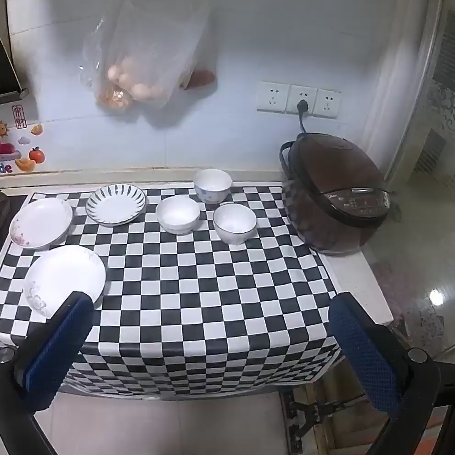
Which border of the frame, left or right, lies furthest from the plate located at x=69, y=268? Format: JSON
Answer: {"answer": "right"}
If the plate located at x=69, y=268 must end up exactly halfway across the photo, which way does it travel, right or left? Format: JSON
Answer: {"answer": "right"}
